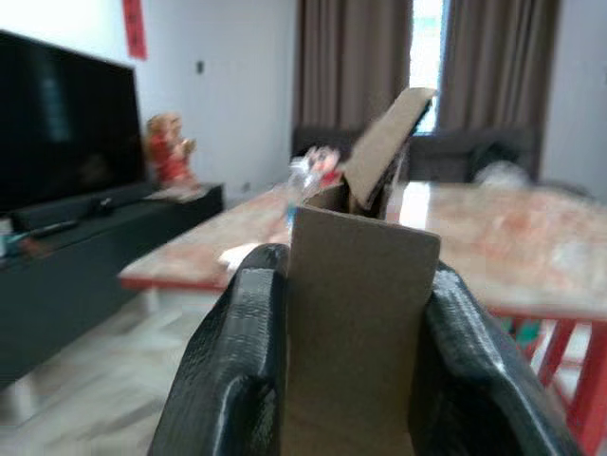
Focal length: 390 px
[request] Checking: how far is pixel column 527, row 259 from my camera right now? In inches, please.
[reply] 21 inches.
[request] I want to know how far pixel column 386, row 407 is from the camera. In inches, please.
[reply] 3 inches.
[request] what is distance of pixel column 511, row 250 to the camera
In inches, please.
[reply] 23 inches.
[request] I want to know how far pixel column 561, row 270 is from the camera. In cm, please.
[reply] 51 centimeters.
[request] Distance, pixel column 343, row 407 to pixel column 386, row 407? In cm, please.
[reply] 1 centimeter.
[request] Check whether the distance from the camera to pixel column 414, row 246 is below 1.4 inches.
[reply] No.
